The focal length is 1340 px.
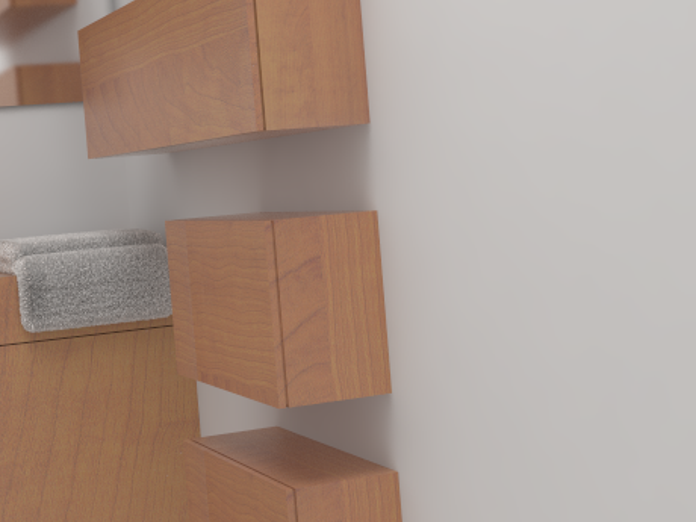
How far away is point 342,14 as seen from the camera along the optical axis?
1777mm

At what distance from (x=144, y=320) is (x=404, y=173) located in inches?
36.0

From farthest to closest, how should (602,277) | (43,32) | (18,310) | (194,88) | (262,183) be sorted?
(43,32) > (18,310) > (262,183) > (194,88) > (602,277)

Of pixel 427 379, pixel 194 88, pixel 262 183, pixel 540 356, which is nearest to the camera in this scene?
pixel 540 356

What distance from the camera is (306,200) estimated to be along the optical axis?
2011 mm

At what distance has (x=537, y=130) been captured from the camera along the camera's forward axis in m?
1.45

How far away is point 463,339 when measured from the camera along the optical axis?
1.64 m

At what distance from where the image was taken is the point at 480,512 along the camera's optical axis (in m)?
1.65

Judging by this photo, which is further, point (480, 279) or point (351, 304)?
point (351, 304)

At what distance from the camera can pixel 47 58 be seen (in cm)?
276

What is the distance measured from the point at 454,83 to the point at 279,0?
0.94 ft

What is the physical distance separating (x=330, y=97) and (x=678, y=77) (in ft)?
2.02

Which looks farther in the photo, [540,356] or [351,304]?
[351,304]

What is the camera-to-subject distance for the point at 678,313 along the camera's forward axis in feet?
4.21

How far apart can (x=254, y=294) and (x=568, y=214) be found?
0.52m

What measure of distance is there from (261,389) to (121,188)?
3.79 feet

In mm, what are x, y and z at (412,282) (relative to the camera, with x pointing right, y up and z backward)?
(80, -26, -1739)

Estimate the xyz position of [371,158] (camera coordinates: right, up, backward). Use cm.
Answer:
(3, 14, -181)

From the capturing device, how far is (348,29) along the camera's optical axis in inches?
70.1

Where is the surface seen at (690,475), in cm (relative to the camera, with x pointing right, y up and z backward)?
(31, -20, -130)

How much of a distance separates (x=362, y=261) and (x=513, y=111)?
384 mm

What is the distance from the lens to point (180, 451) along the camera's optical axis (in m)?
2.55

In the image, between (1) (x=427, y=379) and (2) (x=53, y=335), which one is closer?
(1) (x=427, y=379)
